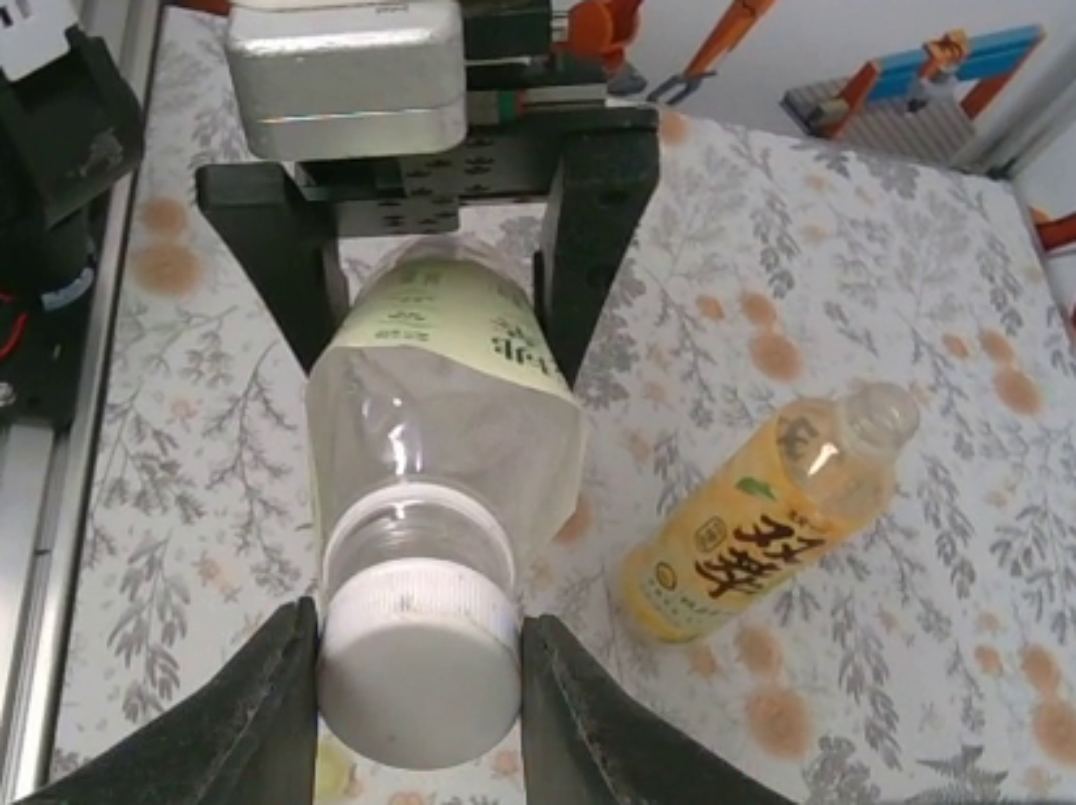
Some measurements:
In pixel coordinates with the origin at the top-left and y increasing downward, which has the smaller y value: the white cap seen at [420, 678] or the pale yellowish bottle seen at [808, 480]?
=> The pale yellowish bottle.
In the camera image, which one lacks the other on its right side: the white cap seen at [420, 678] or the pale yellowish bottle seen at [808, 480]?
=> The pale yellowish bottle.
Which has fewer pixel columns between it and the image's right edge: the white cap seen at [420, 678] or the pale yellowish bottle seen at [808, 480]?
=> The pale yellowish bottle.
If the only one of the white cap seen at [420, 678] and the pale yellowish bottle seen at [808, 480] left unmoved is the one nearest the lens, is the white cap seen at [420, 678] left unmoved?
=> Yes.
